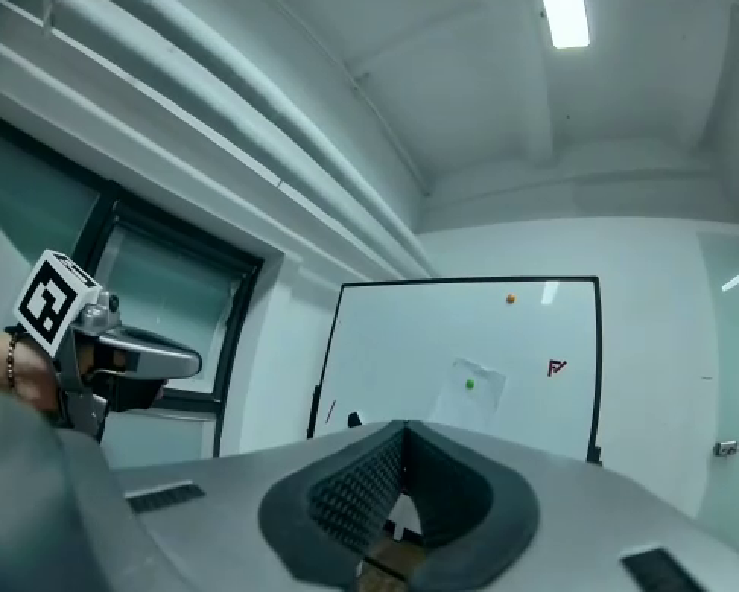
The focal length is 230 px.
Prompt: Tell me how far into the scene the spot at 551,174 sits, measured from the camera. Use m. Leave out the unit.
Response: 1.51

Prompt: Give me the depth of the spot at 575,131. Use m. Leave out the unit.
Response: 1.30

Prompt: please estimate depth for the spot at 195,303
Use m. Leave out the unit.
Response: 1.13

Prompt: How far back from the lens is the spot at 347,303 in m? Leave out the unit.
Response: 1.23

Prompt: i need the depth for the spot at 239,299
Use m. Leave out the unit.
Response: 1.28

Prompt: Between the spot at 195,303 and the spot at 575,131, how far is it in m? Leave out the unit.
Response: 3.14

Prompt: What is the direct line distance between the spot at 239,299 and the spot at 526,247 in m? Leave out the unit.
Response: 1.93

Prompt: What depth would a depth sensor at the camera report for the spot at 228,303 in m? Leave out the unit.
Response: 1.27

